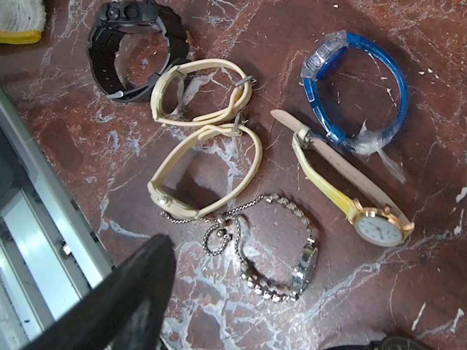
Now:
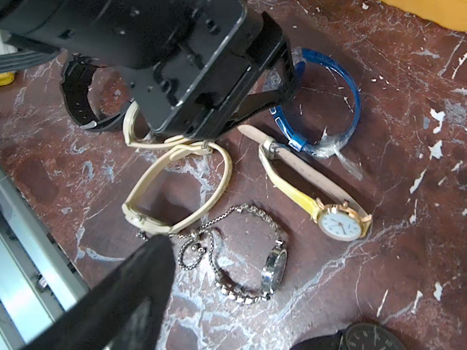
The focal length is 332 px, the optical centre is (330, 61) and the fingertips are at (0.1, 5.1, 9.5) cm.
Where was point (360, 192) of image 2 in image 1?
[400, 195]
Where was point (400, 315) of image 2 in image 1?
[438, 331]
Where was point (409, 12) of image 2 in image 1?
out of view
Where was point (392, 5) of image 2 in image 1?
out of view
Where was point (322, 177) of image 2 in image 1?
[360, 175]
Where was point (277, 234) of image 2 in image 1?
[309, 230]
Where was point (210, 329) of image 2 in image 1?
[233, 320]
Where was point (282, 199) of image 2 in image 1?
[314, 193]
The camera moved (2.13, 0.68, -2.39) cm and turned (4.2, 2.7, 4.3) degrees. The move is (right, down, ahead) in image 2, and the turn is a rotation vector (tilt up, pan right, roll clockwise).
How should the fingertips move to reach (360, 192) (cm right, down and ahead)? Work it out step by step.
Same point in image 1: (400, 195)
Lens distortion: small
Corrected for the turn = (400, 195) rotated by (-4.2, -2.7, -4.3) degrees = (397, 217)
Disparity in x = 397 - 360 = 37 px
Pixels from centre = 397 - 330 = 67 px
Depth = (focal length × move right - pixels from centre × move ahead) / disparity = (332 × 2.13 - 67 × (-2.39)) / 37 = (707.16 - (-160.13)) / 37 = 867.29 / 37 = 23.4 cm
Right of the camera ≈ 2.1 cm
Down from the camera ≈ 8.6 cm
Offset = (right, down, depth) - fingertips = (2.1, 8.6, 23.4) - (0.1, 5.1, 9.5) = (2.0, 3.5, 13.9) cm
Between the fingers? no
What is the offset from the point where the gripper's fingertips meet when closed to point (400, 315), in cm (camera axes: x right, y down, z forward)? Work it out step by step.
Same point in image 1: (438, 331)
Lens distortion: small
Corrected for the turn = (438, 331) rotated by (-4.2, -2.7, -4.3) degrees = (449, 360)
Disparity in x = 449 - 400 = 49 px
Pixels from centre = 449 - 330 = 119 px
Depth = (focal length × move right - pixels from centre × move ahead) / disparity = (332 × 2.13 - 119 × (-2.39)) / 49 = (707.16 - (-284.41)) / 49 = 991.57 / 49 = 20.2 cm
Right of the camera ≈ 4.3 cm
Down from the camera ≈ 14.4 cm
Offset = (right, down, depth) - fingertips = (4.3, 14.4, 20.2) - (0.1, 5.1, 9.5) = (4.2, 9.3, 10.7) cm
Between the fingers? no
